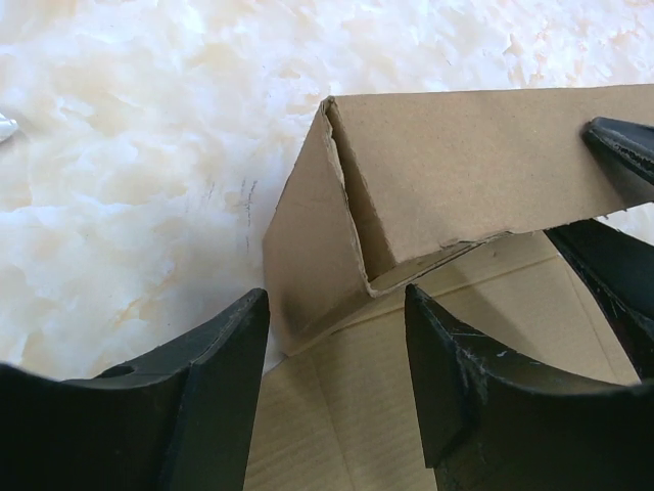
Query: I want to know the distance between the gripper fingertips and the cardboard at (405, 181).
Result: The straight-line distance between the gripper tips and the cardboard at (405, 181) is 6 cm.
